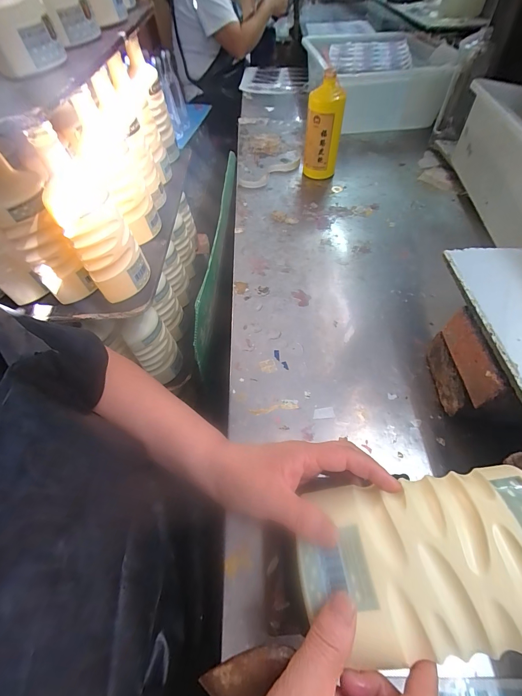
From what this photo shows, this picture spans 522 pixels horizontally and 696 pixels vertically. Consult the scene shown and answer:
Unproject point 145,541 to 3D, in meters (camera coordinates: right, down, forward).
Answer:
(-0.091, 0.152, 0.237)

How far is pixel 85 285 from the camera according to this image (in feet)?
1.653

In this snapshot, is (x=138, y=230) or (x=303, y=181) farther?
(x=303, y=181)

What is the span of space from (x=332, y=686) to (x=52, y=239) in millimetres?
556

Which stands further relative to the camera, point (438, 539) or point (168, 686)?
point (168, 686)

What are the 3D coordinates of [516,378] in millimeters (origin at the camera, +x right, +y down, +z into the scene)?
(249, 30, 292)

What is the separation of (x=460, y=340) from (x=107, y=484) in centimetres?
40.4

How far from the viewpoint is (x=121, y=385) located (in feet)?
1.043

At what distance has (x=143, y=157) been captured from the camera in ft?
1.847

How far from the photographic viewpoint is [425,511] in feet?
0.701

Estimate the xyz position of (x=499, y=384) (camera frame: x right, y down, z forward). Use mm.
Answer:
(246, 38, 309)

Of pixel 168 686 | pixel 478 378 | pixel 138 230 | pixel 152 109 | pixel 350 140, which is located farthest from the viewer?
pixel 350 140

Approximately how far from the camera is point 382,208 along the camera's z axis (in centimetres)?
67.3

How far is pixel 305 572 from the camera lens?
0.690ft

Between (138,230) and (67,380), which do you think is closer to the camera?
(67,380)

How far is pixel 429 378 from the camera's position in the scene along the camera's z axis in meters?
0.432

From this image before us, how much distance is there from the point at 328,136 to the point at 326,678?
2.659 ft

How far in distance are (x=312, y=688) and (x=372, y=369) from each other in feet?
1.131

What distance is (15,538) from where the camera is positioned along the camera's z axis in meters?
0.173

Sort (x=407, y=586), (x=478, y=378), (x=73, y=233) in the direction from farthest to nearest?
(x=73, y=233) > (x=478, y=378) > (x=407, y=586)

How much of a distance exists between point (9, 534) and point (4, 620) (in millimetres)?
40

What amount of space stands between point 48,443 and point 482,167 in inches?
33.17

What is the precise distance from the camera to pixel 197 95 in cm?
117.3
